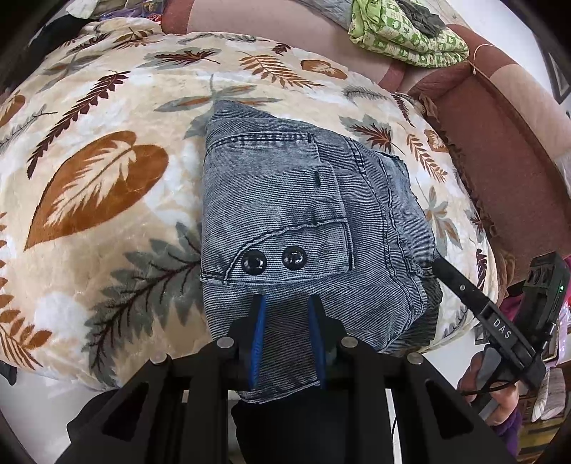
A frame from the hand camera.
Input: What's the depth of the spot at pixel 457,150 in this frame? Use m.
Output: approx. 0.493 metres
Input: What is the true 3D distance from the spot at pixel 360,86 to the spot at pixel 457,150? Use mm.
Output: approx. 382 millimetres
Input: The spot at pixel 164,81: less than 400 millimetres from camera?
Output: yes
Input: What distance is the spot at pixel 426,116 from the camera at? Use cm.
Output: approx. 52.8 centimetres
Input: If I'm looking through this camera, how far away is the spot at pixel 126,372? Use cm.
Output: approx. 11.0 centimetres
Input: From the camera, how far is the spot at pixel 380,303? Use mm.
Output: approx. 136 millimetres
